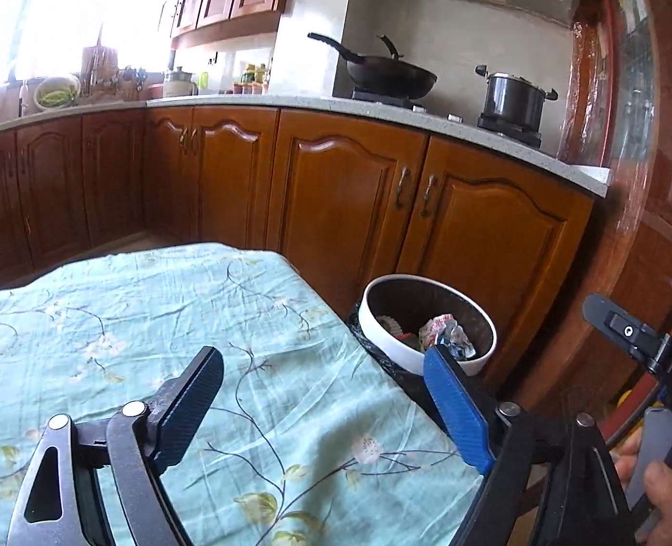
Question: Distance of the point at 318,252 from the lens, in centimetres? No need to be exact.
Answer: About 93cm.

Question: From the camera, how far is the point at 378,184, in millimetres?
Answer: About 756mm.

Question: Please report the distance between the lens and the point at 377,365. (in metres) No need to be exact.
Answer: About 0.33m.

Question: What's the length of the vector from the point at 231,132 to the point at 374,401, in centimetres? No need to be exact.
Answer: About 99cm.

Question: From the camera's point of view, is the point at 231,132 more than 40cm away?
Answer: Yes.

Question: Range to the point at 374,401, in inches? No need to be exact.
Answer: About 11in.

